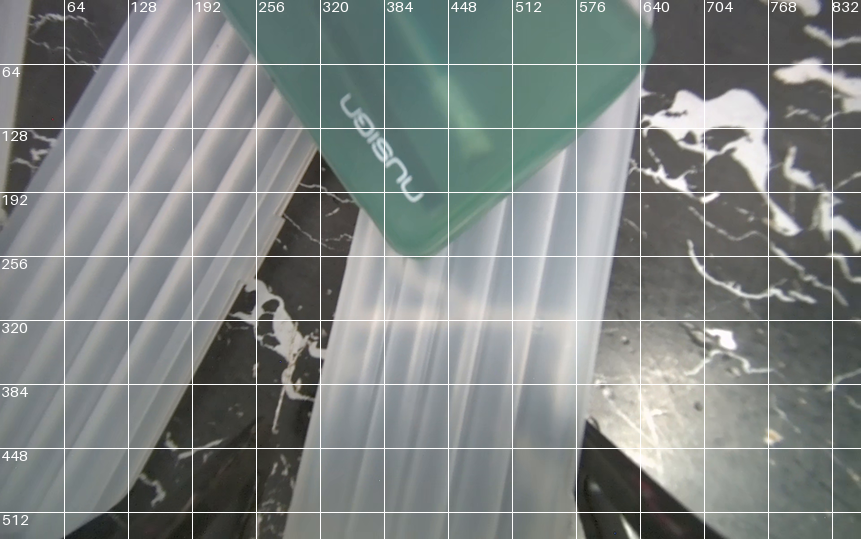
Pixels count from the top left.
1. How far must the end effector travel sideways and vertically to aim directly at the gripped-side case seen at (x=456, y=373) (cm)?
1.1 cm right, 1.5 cm up
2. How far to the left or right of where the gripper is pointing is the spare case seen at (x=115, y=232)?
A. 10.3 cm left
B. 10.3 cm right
A
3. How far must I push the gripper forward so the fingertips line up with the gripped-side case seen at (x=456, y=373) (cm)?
0.9 cm
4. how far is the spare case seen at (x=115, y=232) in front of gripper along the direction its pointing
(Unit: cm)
3.3 cm
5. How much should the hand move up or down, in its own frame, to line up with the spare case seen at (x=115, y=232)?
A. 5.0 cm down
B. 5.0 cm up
B
